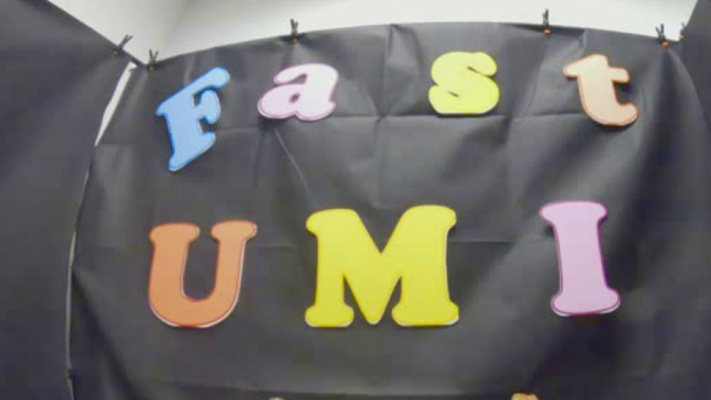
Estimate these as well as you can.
Of pixel x=369, y=43 and pixel x=230, y=241, the more distant from the viewpoint is pixel x=369, y=43.
From the camera's viewpoint, the farther of pixel x=277, y=241 and pixel x=377, y=349 is pixel x=277, y=241.
Relative to the camera, pixel x=172, y=201 sits at a depth of 45 inches.
In this image, the depth of pixel x=479, y=205 is roughly 39 inches.
